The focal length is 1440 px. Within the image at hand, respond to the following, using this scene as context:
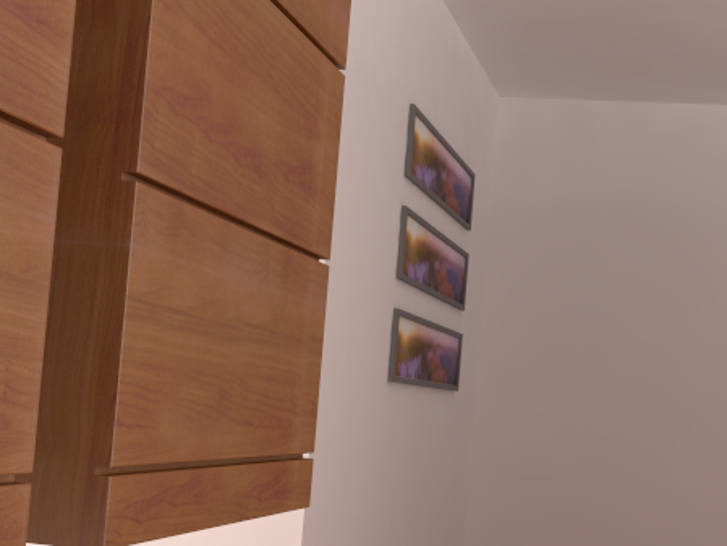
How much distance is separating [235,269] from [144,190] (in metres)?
0.36

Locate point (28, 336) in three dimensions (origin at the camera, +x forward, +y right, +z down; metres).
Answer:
(1.42, -0.33, 0.06)

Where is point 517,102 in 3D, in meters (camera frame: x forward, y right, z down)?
(6.93, 0.74, -0.82)

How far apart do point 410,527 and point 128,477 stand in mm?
3800

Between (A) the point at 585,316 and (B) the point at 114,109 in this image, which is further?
(A) the point at 585,316

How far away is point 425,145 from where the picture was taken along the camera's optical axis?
5.19m

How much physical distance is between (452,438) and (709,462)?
126 cm

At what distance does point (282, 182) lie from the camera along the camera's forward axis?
2.23 metres

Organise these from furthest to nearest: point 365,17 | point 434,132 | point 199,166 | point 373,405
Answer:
point 434,132 > point 373,405 > point 365,17 > point 199,166

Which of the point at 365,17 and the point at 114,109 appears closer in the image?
the point at 114,109

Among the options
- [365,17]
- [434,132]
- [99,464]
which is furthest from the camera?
[434,132]

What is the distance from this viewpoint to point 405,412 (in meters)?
5.17

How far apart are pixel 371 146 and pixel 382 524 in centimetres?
134

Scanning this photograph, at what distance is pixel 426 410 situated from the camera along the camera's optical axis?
5574mm

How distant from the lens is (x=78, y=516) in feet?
5.38

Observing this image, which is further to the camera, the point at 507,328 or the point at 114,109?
the point at 507,328

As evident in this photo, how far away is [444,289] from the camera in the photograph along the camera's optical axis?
5752 mm

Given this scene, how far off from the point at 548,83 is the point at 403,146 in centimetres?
191

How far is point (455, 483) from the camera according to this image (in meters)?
6.38

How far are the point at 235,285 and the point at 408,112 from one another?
2.95m

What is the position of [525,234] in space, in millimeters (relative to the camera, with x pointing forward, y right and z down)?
(6852, 774, -184)

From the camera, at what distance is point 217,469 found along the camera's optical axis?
200 centimetres

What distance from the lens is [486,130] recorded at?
6616 millimetres
